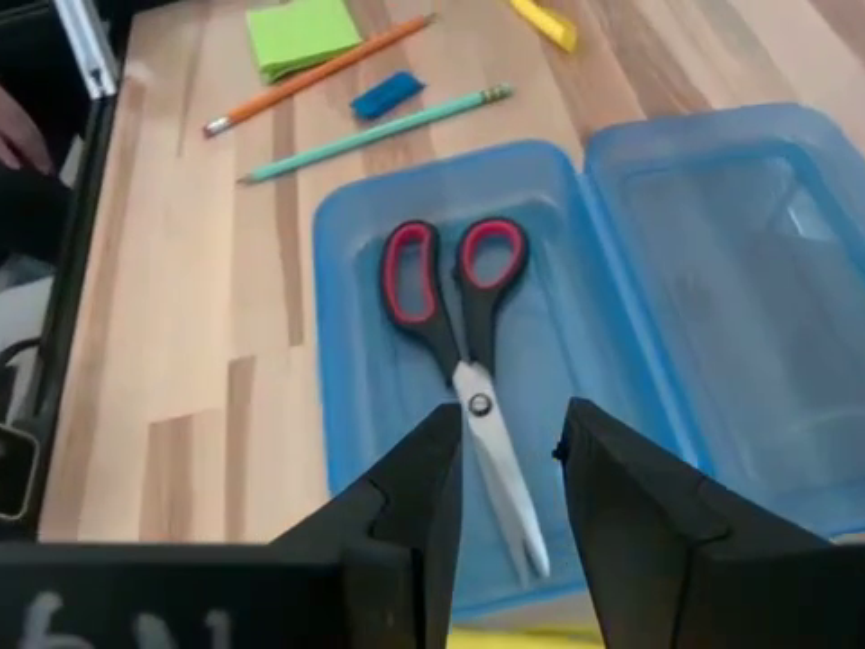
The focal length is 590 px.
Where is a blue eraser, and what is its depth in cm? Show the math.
Pixel: (399, 87)
Opposite edges: (356, 114), (415, 77)
Apparent span = sqrt((415 - 356)^2 + (114 - 77)^2) = 70 px
Real span: about 5.0 cm
Depth = focal length * real span / apparent span = 590 * 5.0 / 70 = 42.1 cm
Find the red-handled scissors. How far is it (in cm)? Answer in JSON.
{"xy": [465, 370], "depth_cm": 28.0}
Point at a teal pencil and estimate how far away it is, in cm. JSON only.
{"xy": [491, 96], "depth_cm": 38.3}
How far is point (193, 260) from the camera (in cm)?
35.8
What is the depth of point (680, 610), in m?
0.061
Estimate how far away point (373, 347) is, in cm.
30.3
